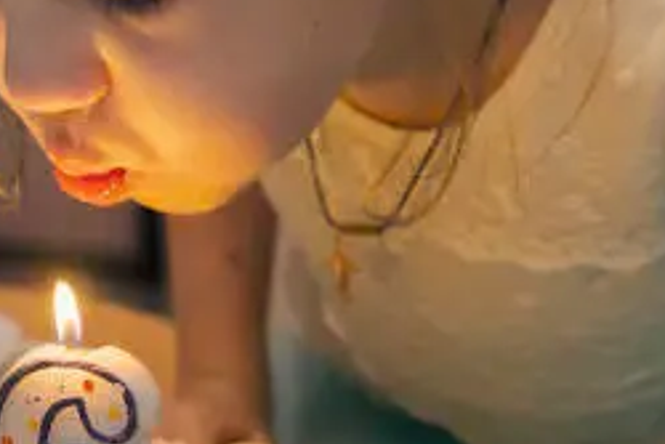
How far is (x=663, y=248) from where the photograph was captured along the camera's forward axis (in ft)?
2.76

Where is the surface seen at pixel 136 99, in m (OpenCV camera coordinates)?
(-0.07, -0.04, 0.64)

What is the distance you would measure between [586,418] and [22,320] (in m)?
0.29

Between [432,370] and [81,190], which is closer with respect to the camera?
[81,190]

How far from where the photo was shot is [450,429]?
921mm

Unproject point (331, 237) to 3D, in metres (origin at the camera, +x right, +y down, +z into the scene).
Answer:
(0.00, 0.01, 0.95)

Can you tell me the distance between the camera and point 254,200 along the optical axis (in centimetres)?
97

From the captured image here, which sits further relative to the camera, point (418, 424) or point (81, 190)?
point (418, 424)

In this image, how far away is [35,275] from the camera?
0.83 meters

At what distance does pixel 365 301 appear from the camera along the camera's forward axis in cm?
94

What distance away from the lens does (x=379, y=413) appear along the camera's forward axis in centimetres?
94

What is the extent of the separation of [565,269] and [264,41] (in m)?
0.26

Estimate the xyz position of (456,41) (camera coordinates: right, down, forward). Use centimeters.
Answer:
(6, -8, 81)

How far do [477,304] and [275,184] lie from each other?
13 cm

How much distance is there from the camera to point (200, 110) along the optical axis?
65 cm

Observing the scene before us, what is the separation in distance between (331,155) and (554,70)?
0.12 meters

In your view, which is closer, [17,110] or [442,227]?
[17,110]

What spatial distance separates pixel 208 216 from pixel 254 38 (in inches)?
12.2

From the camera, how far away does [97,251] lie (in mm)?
858

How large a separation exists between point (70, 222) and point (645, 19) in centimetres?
28

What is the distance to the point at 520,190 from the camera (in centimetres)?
85
